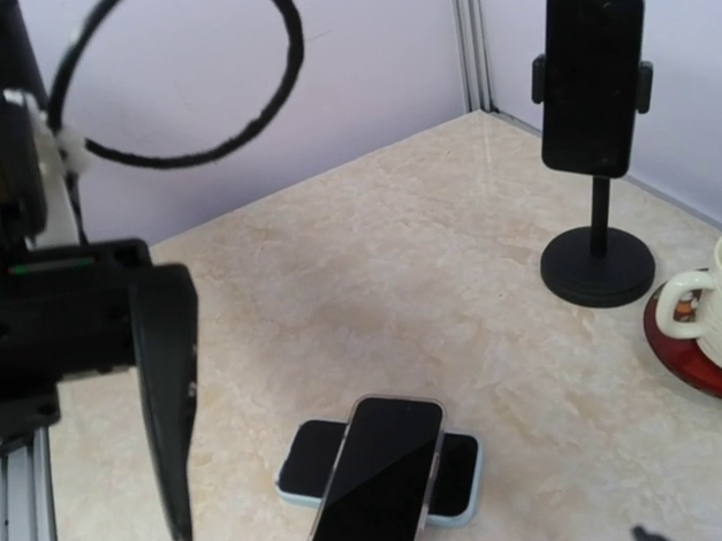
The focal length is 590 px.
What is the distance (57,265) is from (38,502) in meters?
0.393

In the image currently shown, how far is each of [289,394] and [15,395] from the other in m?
0.337

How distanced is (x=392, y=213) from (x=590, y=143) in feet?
1.036

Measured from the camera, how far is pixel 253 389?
1.733 feet

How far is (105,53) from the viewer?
669 mm

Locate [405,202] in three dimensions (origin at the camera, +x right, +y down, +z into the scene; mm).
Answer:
(56, -86, 730)

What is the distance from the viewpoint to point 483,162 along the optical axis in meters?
0.772

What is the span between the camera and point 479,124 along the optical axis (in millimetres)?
865

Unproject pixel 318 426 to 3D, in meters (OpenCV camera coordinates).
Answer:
(-0.034, 0.126, 0.464)

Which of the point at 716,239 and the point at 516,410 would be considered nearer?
the point at 516,410

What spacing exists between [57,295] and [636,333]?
0.466 m

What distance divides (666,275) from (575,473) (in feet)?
0.798

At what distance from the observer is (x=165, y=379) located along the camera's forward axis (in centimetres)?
17.0

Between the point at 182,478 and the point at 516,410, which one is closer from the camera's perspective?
the point at 182,478

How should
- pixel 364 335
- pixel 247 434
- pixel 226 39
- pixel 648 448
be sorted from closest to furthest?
1. pixel 648 448
2. pixel 247 434
3. pixel 364 335
4. pixel 226 39

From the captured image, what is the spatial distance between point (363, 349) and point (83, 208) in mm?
459

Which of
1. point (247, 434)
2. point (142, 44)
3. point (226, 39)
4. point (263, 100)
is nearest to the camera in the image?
point (247, 434)

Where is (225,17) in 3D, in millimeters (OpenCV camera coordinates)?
(-176, -328, 717)

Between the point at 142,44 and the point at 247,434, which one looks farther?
the point at 142,44

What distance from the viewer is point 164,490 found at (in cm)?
15.5

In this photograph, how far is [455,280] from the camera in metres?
0.594

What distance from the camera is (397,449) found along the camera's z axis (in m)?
0.419

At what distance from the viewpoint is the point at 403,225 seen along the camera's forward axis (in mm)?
693
